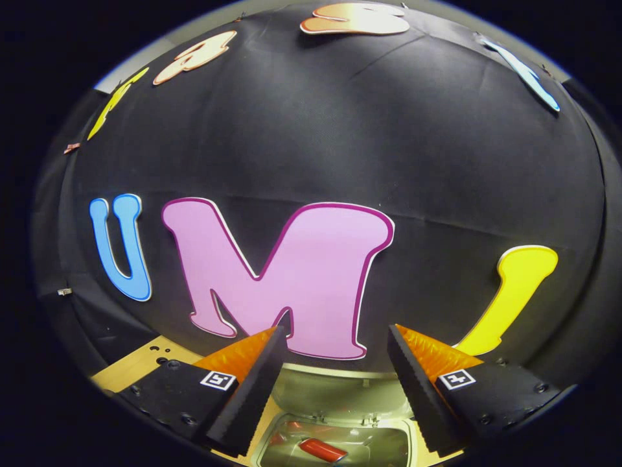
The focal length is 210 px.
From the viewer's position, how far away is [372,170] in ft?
0.694

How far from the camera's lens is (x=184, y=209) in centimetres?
27.5

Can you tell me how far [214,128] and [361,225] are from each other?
0.833 feet

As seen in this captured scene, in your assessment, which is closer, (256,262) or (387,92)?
(387,92)

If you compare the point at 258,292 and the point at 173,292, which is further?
the point at 173,292

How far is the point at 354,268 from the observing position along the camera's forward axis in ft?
0.794

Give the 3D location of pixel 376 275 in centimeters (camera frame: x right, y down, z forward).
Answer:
(8.0, 5.9, 24.1)

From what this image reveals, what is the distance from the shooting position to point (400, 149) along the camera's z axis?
19.8 cm

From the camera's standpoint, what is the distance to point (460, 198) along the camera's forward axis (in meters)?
0.193

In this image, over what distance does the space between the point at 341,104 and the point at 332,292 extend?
0.265 m

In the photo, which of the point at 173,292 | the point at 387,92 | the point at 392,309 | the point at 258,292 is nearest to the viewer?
the point at 387,92

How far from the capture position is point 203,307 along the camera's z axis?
12.94 inches

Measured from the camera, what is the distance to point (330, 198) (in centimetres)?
23.0

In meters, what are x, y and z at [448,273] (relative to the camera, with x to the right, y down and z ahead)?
(0.173, 0.057, 0.219)

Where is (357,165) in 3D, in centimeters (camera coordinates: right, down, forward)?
(4.9, -8.6, 21.4)

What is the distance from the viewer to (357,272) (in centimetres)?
24.2

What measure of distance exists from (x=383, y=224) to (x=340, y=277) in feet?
0.293

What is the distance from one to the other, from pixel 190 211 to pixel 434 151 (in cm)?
33.5

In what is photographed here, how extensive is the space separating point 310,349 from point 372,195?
0.968ft

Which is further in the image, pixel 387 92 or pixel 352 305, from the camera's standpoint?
pixel 352 305

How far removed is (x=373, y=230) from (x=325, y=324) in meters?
0.171

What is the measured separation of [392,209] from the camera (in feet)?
0.713

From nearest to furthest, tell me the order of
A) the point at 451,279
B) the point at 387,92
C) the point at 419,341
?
the point at 419,341 < the point at 387,92 < the point at 451,279
